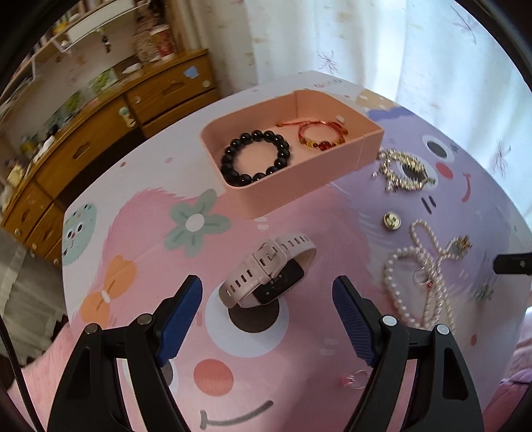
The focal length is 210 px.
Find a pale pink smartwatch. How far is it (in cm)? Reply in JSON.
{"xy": [283, 260], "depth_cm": 11.3}
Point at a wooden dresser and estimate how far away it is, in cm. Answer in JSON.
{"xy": [165, 92], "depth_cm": 56.6}
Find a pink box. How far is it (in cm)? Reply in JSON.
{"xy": [311, 168], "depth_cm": 17.5}
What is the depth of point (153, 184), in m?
0.244
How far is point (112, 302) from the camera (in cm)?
16.4
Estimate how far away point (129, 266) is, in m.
0.185
